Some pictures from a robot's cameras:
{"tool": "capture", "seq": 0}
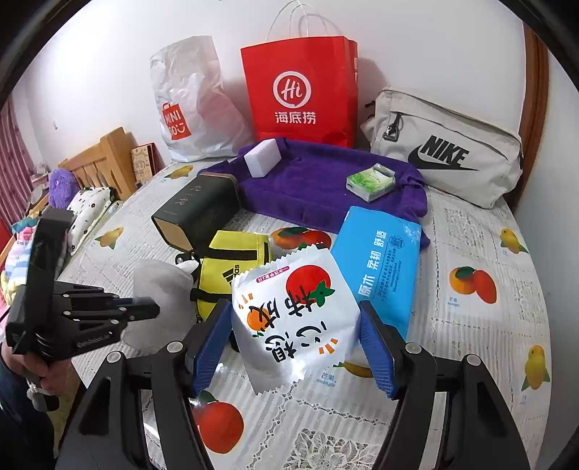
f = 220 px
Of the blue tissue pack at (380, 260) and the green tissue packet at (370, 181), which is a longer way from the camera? green tissue packet
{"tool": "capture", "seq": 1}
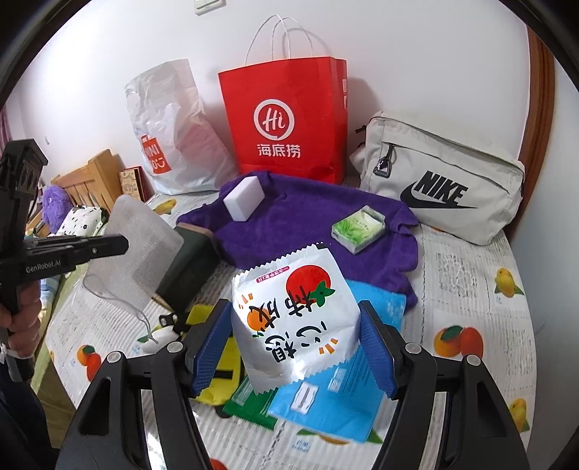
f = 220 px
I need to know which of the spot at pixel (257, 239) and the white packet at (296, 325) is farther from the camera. spot at pixel (257, 239)
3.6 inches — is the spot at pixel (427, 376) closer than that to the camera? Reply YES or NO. YES
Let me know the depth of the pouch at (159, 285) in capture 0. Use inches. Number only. 7.9
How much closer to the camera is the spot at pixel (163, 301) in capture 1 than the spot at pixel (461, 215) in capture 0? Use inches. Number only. 2.4
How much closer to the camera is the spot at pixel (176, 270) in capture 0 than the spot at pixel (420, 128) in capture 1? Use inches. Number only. 3.4
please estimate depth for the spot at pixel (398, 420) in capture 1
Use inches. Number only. 1.6
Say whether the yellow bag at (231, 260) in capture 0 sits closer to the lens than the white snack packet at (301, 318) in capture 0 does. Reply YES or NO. NO
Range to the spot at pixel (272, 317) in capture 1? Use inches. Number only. 4.1
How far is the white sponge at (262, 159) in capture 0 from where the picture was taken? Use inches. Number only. 15.5
